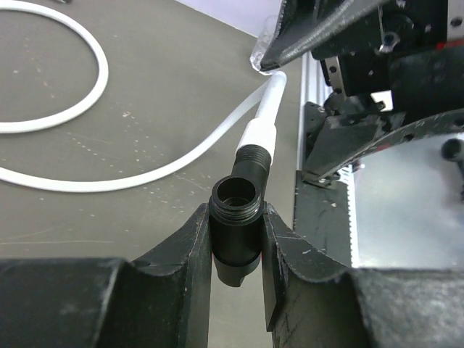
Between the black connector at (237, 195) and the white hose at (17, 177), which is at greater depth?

white hose

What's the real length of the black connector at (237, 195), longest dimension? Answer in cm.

7.4

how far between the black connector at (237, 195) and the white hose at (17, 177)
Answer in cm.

35.1

